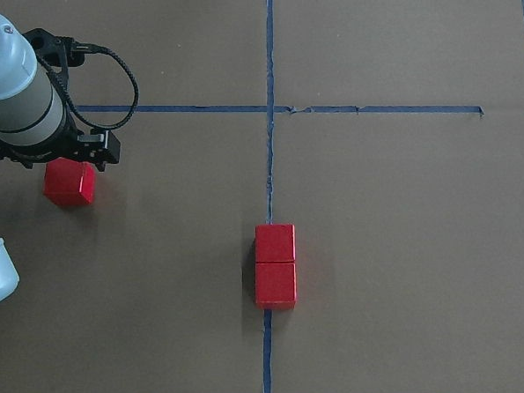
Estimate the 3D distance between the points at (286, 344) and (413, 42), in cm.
48.8
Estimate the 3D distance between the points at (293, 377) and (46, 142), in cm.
40.3
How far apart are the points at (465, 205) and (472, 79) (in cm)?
20.2
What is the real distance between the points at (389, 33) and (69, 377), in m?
0.662
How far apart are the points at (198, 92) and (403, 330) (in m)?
0.442
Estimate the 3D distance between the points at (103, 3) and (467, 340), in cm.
72.9
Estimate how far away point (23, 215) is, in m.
0.835
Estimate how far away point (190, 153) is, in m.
0.871
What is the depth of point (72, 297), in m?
0.798
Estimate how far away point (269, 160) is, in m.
0.866
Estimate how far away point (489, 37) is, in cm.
94.3
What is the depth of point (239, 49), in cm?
93.4
